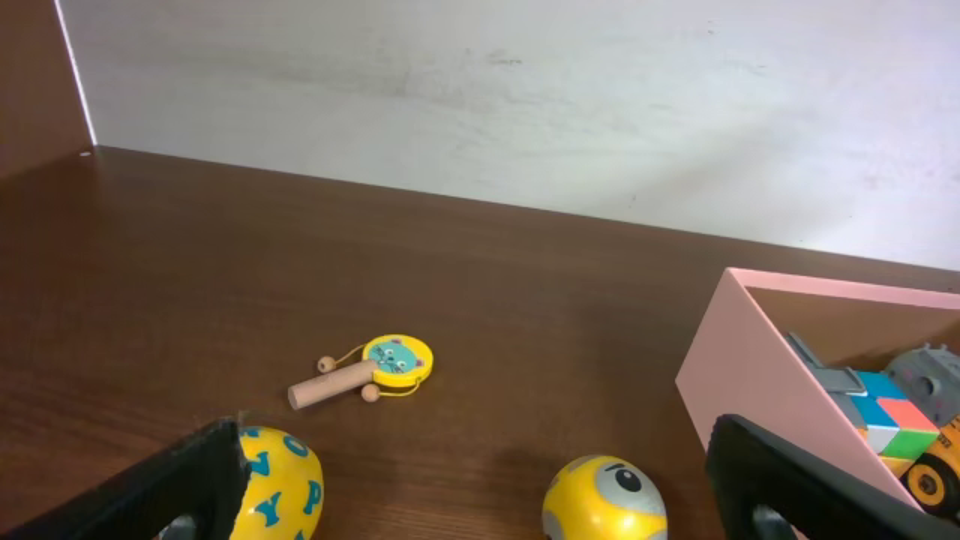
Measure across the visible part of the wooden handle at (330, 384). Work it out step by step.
Real size ≈ 5.7 cm
Edge pixels: (288, 400), (376, 368)
Apparent size = √((376 − 288)² + (400 − 368)²) = 94 px
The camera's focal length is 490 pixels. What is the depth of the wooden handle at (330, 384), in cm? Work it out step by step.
Distance from the camera = focal length × real size / apparent size = 490 × 5.7 / 94 = 29.7 cm
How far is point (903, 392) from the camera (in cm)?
31.9
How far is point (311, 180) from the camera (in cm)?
62.3
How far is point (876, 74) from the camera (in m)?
0.520
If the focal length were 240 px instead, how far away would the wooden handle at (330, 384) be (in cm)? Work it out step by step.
Distance from the camera = focal length × real size / apparent size = 240 × 5.7 / 94 = 14.6 cm
